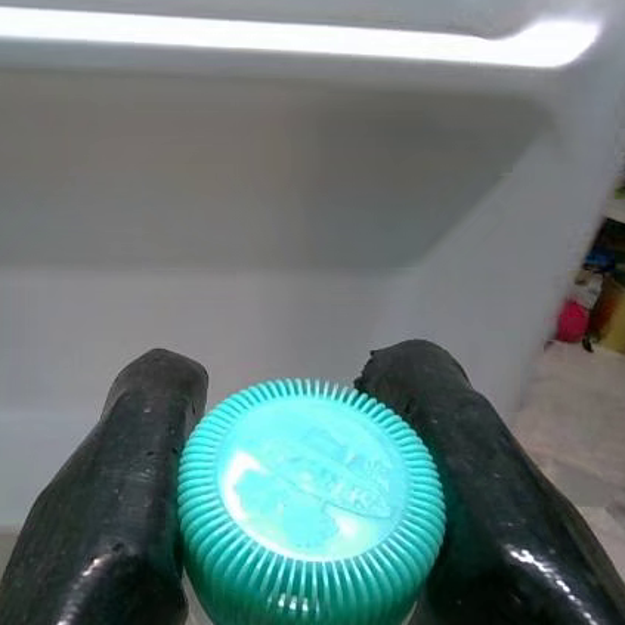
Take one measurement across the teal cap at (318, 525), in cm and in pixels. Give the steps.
Actual size ≈ 2.9 cm
Edge pixels: (180, 525), (444, 525)
Apparent size = 444 - 180 = 264 px
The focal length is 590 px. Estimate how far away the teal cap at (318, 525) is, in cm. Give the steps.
Distance from the camera = focal length * actual size / apparent size = 590 * 2.9 / 264 = 6.5 cm
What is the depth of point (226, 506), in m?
0.065
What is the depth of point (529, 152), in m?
0.185
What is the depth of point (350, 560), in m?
0.061
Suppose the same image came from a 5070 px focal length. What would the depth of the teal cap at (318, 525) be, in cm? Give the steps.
Distance from the camera = focal length * actual size / apparent size = 5070 * 2.9 / 264 = 55.7 cm
